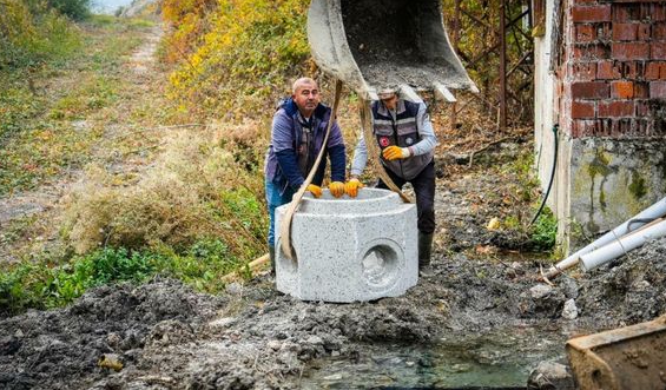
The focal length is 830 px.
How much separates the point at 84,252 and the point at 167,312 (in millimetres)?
2099

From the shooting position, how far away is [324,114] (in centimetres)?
675

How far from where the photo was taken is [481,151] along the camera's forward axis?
11776mm

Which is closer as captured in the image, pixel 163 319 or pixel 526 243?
pixel 163 319

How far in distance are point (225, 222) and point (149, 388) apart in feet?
11.8

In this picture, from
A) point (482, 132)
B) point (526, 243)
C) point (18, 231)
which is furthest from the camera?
point (482, 132)

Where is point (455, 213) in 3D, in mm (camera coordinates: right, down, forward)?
(1361, 209, 9225)

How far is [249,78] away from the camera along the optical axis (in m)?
16.7

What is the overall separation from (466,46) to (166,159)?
7.13 m

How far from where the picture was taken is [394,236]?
6.05 metres

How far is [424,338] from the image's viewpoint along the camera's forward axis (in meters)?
5.55

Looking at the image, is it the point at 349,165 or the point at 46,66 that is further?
the point at 46,66

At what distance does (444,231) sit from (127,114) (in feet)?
33.2

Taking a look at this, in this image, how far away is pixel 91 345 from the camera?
5462 mm

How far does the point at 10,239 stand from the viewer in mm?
9098

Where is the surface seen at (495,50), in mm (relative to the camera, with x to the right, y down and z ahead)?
(2720, -2424, 13895)

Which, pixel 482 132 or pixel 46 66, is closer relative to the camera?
pixel 482 132

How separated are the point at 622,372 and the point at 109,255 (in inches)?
198

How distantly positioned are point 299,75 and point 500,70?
491cm

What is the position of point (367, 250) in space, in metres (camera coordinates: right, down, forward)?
(0.25, 0.40, 5.98)

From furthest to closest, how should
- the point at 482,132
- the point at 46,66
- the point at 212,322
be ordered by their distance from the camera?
the point at 46,66, the point at 482,132, the point at 212,322

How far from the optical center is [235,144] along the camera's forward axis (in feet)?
34.3

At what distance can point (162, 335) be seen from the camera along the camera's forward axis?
556 cm
